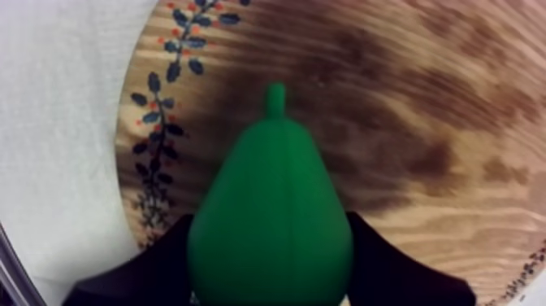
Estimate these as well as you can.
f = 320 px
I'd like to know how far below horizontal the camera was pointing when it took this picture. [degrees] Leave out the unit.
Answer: 66
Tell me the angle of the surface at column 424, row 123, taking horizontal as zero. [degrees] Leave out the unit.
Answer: 1
